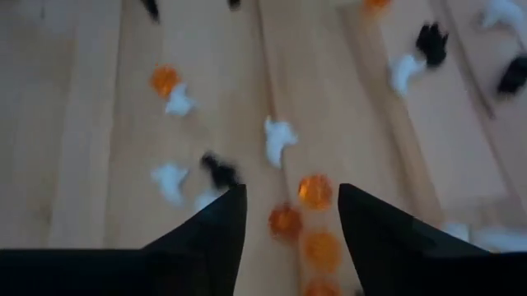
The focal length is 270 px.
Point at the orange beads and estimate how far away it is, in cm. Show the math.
Location: (314, 191)
Endpoints: (315, 174), (315, 210)
Apparent size = 210 - 174 = 36 px
Physical size ≈ 2.3 cm
Depth = focal length · physical size / apparent size = 270 · 2.3 / 36 = 17.2 cm
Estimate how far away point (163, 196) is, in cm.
19.6
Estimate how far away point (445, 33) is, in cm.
20.4
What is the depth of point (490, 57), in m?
0.196
